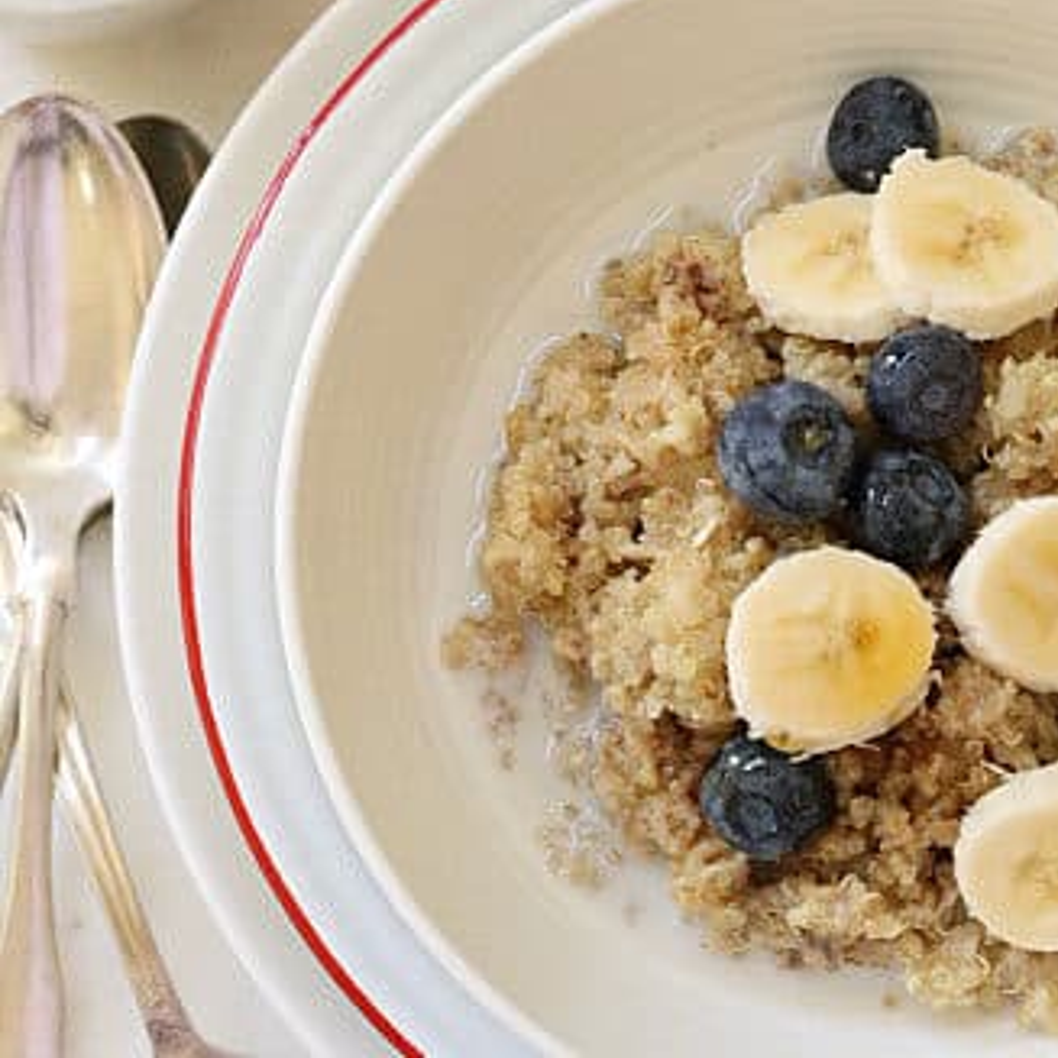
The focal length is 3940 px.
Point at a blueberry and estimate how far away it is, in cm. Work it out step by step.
Location: (787, 451)
Opposite edges: (758, 389), (823, 516)
Size in the image = √((823 - 758)² + (516 - 389)²) = 143 px
Physical size ≈ 1.9 cm
Distance from the camera = focal length × physical size / size in the image = 3940 × 1.9 / 143 = 52.3 cm
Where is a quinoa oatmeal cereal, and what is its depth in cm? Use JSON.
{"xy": [962, 726], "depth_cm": 53.9}
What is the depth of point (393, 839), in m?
0.539
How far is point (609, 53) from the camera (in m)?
0.556
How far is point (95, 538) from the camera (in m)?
0.582
